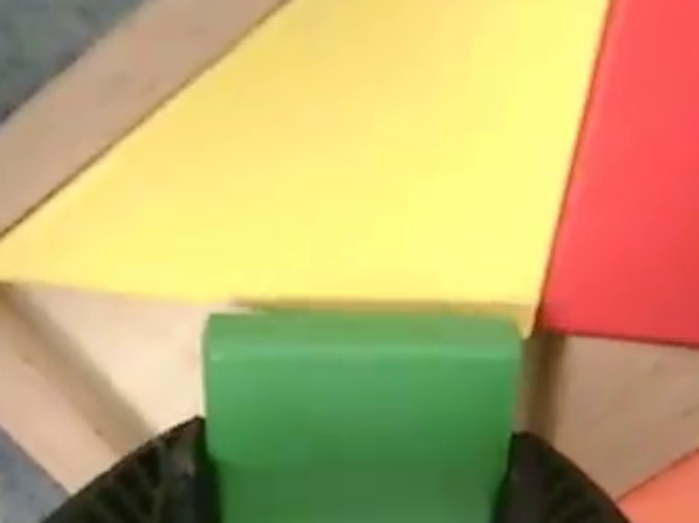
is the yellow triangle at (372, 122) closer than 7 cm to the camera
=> no
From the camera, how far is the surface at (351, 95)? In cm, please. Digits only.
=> 10.5
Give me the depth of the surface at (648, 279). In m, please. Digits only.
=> 0.112
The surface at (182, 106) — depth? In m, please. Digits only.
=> 0.106
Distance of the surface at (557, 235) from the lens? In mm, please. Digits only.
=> 111
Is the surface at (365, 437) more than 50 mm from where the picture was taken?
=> yes
